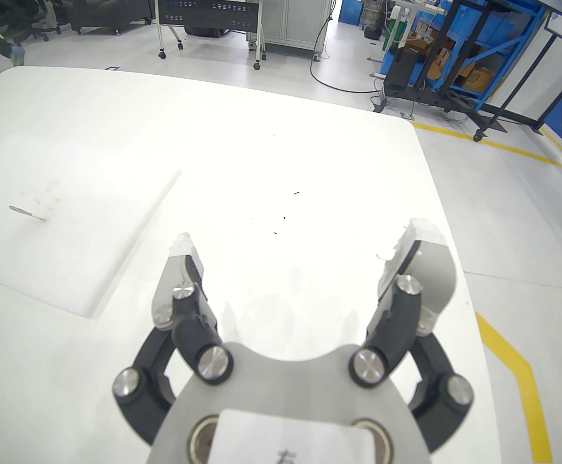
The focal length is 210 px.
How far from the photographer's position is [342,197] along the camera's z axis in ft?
0.972

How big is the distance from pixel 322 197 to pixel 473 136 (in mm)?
2251

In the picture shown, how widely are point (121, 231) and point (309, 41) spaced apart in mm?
3196

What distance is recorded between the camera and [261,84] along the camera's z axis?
203.7 cm

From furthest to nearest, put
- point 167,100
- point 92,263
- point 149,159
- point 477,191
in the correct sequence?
point 477,191 → point 167,100 → point 149,159 → point 92,263

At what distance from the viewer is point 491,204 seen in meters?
1.296

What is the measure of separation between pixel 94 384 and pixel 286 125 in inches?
16.36

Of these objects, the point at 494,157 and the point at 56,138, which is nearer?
the point at 56,138

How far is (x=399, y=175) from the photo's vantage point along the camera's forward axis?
34.0 centimetres

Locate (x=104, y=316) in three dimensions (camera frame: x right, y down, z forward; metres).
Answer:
(-0.165, 0.090, 0.181)

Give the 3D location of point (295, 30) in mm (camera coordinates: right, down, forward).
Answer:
(126, -2233, 2459)

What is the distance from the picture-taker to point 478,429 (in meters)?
0.161

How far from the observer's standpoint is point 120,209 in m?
0.245

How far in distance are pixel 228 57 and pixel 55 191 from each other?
2866 millimetres

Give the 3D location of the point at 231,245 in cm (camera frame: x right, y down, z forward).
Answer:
(-5.8, 3.0, 23.6)

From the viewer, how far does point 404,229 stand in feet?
0.905

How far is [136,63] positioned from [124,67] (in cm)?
15.7

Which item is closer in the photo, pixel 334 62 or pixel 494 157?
pixel 494 157

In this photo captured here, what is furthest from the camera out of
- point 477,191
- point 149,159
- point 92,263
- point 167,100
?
point 477,191

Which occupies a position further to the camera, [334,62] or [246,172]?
[334,62]

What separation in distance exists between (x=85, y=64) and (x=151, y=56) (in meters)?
0.684

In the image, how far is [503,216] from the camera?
1.243 m

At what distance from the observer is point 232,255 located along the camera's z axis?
0.752 feet
